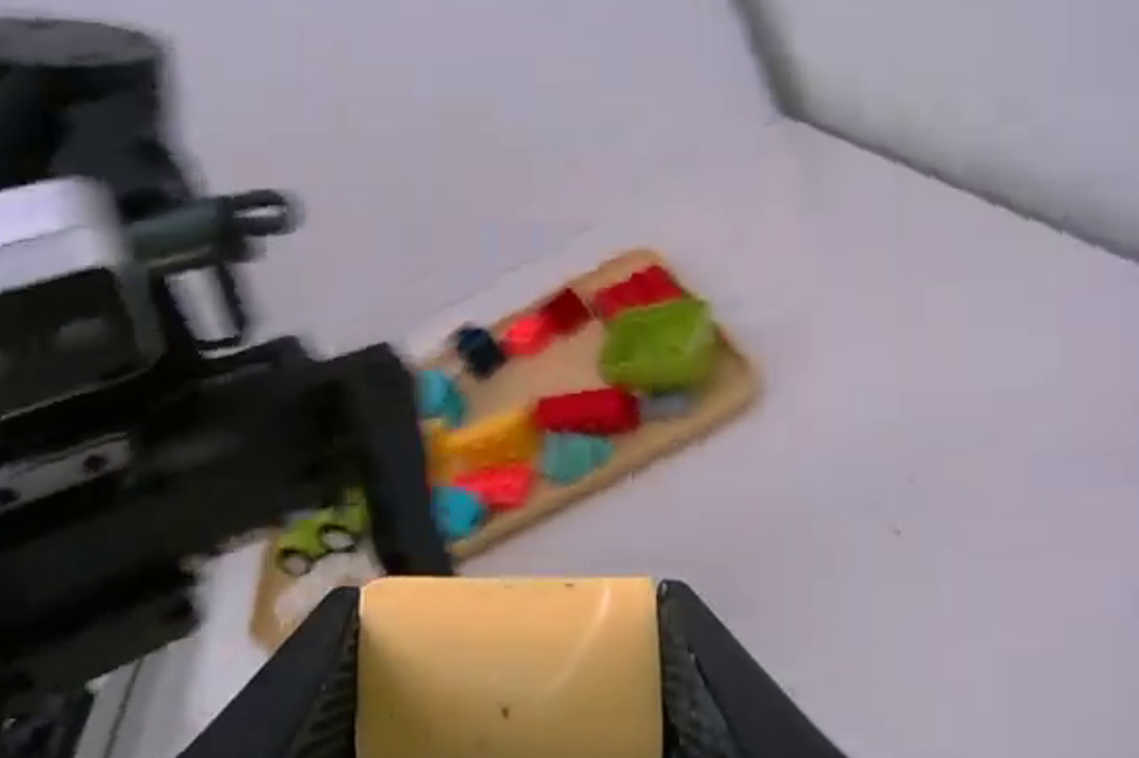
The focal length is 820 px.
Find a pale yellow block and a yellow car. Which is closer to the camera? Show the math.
Pale yellow block: pixel (510, 692), depth ≈ 8.2 cm
Yellow car: pixel (322, 533), depth ≈ 56.7 cm
Compare the depths: 8.2 < 56.7
Closer: pale yellow block
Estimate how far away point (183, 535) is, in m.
0.201
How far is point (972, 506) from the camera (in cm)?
36.4
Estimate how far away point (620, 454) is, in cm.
50.7
